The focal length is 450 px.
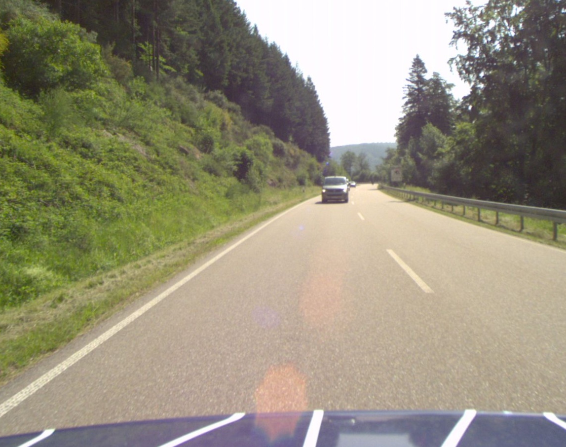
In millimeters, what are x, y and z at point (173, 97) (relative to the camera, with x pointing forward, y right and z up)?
(40961, -9785, 11524)

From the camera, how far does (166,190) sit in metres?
19.7

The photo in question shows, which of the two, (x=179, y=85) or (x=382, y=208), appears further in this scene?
(x=179, y=85)

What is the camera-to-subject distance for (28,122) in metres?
15.6

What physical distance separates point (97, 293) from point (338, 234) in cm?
822

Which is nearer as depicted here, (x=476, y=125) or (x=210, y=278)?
(x=210, y=278)

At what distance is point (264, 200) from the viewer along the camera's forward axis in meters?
32.0

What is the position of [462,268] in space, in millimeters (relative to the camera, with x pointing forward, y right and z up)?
(8327, 3407, -832)

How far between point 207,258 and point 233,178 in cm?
2350

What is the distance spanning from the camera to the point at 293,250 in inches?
438

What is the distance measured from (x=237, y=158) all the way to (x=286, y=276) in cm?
2741

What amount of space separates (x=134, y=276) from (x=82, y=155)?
9595mm

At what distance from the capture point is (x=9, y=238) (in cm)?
932

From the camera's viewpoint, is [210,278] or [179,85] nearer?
[210,278]

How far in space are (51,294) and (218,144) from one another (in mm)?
30783

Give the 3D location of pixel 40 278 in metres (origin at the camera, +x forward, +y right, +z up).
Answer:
(8.41, -4.23, -0.93)

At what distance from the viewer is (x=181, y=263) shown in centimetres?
1004

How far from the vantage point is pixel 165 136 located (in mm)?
31930

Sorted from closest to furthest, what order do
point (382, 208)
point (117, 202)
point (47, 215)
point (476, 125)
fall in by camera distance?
1. point (47, 215)
2. point (117, 202)
3. point (382, 208)
4. point (476, 125)

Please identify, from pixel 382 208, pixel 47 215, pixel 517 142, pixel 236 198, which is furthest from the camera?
pixel 517 142

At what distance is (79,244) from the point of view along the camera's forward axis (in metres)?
10.7

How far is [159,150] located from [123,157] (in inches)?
212

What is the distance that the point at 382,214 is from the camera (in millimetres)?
21327
